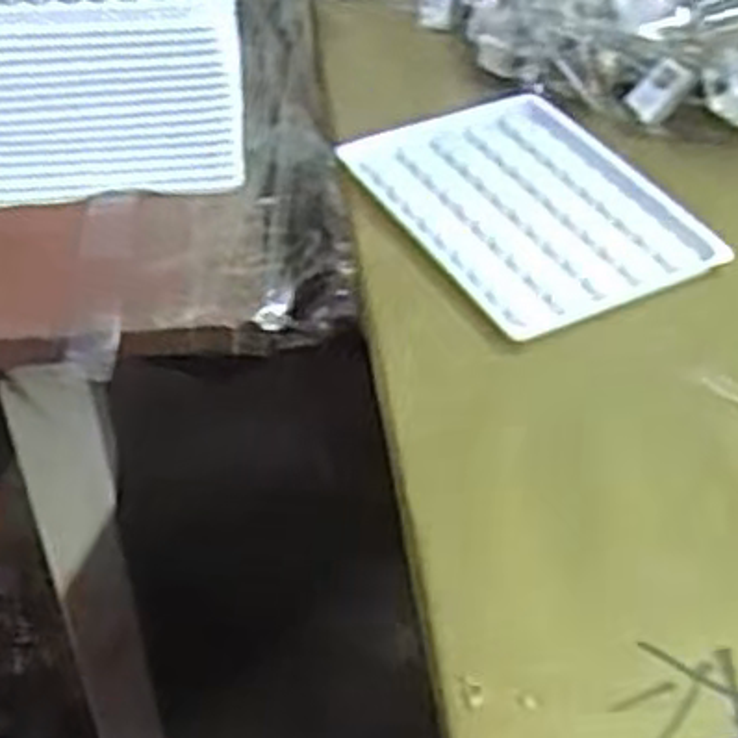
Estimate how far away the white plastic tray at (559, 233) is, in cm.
45.1
